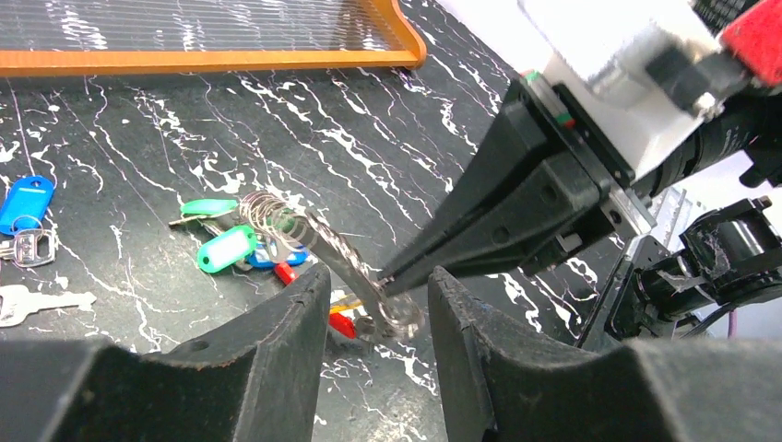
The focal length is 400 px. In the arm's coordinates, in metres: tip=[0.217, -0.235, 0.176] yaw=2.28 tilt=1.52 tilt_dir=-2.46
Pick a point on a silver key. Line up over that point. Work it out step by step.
Silver key: at (20, 248)
Spot straight below the gripper: (288, 382)
Error right in the picture ≈ -0.180 m
Error up in the picture ≈ 0.061 m
Picture right, in the arm's axes = (cos(yaw), sin(yaw)) = (cos(2.28), sin(2.28)) = (-0.651, 0.759)
Picture up, in the arm's axes = (-sin(yaw), cos(yaw)) = (-0.759, -0.651)
Move = error right * picture right + error up * picture up = -0.180 * (-0.651, 0.759) + 0.061 * (-0.759, -0.651) = (0.071, -0.176) m
Goal = tip + move = (0.217, -0.235) + (0.071, -0.176) = (0.288, -0.411) m
Length of the move = sqrt(0.071^2 + (-0.176)^2) = 0.190 m
Lined up to begin with (within 0.02 m)? 0.190 >= 0.02, so no
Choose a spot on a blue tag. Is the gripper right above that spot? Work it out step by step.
Blue tag: at (23, 211)
Spot straight below the gripper: (288, 382)
Error right in the picture ≈ -0.189 m
Error up in the picture ≈ 0.087 m
Picture right, in the arm's axes = (cos(yaw), sin(yaw)) = (cos(2.28), sin(2.28)) = (-0.651, 0.759)
Picture up, in the arm's axes = (-sin(yaw), cos(yaw)) = (-0.759, -0.651)
Move = error right * picture right + error up * picture up = -0.189 * (-0.651, 0.759) + 0.087 * (-0.759, -0.651) = (0.057, -0.200) m
Goal = tip + move = (0.217, -0.235) + (0.057, -0.200) = (0.274, -0.435) m
Length of the move = sqrt(0.057^2 + (-0.200)^2) = 0.208 m
Lined up (within 0.02 m)? 0.208 >= 0.02, so no
